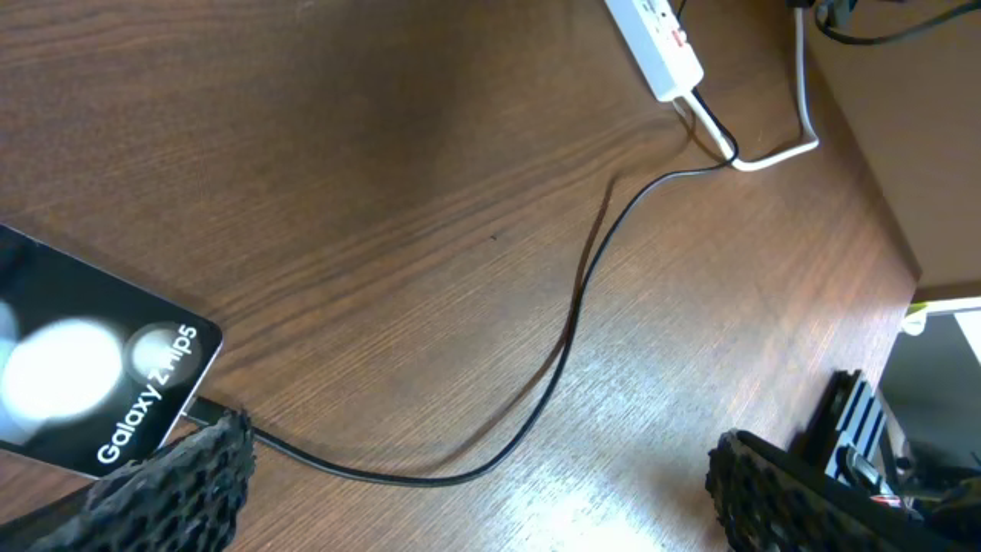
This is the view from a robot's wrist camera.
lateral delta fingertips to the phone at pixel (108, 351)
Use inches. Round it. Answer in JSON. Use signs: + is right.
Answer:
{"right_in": -6}
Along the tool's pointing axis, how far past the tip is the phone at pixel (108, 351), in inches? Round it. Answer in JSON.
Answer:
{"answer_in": 4}
